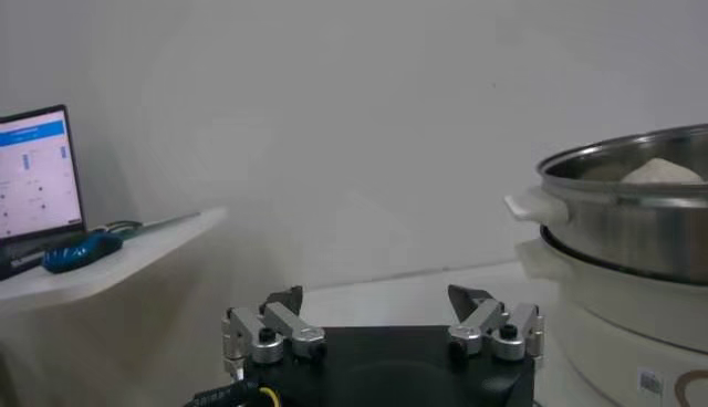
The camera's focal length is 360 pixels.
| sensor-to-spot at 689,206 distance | 237 mm |
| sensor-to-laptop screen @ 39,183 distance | 690 mm |
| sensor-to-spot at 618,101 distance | 608 mm |
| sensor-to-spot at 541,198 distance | 354 mm |
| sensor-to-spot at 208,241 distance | 780 mm |
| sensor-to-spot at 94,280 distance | 360 mm |
